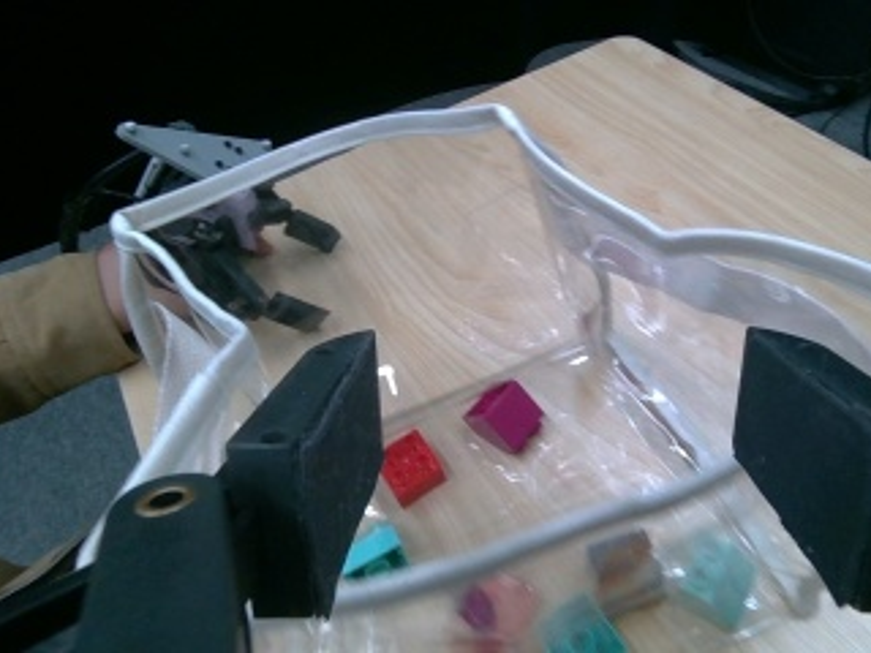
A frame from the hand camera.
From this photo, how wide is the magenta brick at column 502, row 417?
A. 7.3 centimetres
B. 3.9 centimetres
B
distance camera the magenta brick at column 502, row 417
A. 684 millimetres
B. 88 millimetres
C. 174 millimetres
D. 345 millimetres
D
